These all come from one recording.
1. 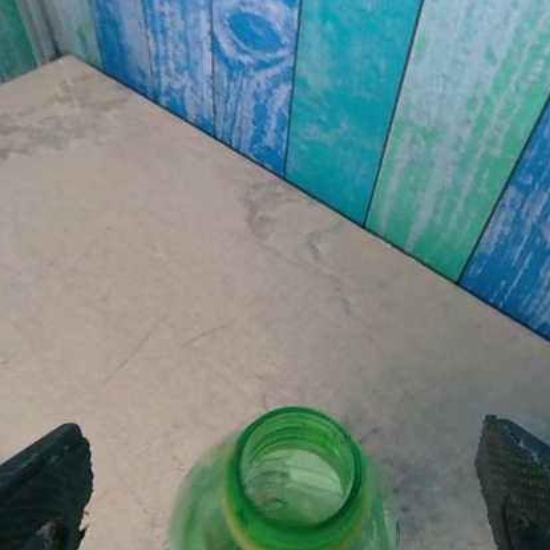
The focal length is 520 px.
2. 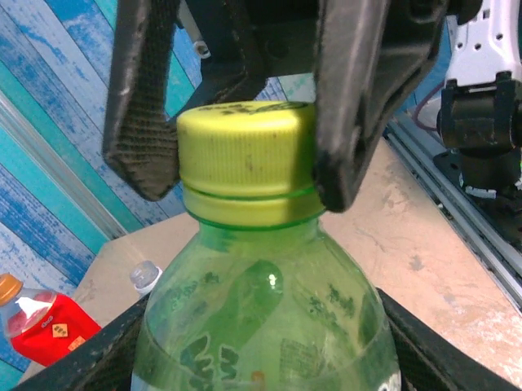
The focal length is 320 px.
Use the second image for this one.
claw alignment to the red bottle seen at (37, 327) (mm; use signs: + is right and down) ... [-222, +182]
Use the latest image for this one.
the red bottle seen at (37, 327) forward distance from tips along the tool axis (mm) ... 145
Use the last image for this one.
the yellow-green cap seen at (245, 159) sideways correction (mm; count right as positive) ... -3
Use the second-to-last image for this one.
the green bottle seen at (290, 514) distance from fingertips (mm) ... 19
